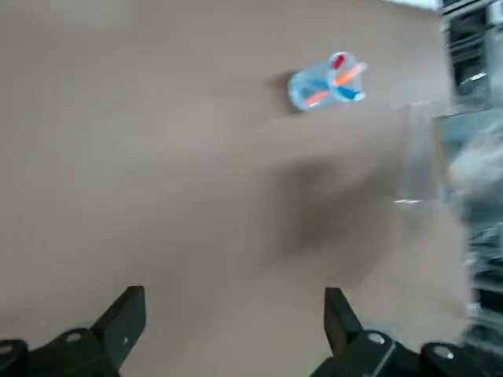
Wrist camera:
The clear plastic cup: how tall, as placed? It stands 4.3 inches high.
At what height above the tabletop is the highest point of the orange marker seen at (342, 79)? Its top is 4.0 inches up.
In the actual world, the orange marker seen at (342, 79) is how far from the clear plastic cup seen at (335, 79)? I get 0.7 inches.
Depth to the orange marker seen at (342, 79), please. 21.7 inches from the camera.
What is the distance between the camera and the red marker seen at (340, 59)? It's about 20.3 inches away.
